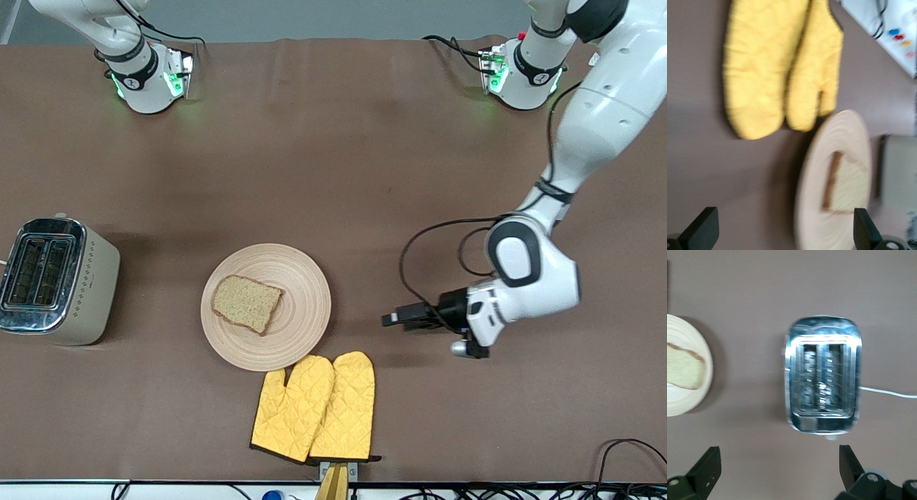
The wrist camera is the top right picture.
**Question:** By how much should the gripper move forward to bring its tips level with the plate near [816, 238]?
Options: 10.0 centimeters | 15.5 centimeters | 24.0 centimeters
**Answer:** 24.0 centimeters

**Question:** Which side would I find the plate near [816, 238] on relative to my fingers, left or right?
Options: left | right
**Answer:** right

